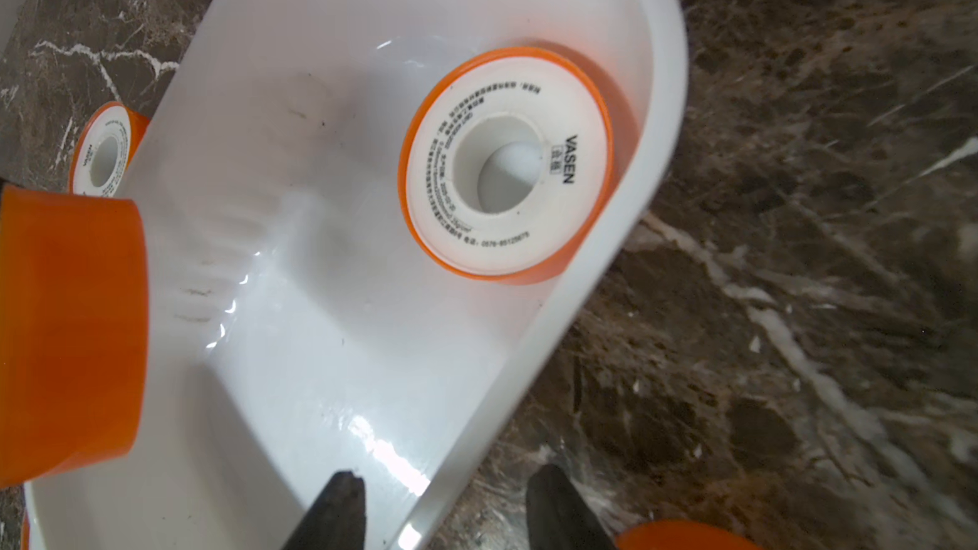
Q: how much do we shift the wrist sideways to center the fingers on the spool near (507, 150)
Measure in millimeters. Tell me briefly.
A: From here, 20 mm right.
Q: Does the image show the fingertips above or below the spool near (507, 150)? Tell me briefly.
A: The fingertips appear below the spool near (507, 150) in the image.
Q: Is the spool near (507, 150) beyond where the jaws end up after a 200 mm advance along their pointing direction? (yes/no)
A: No
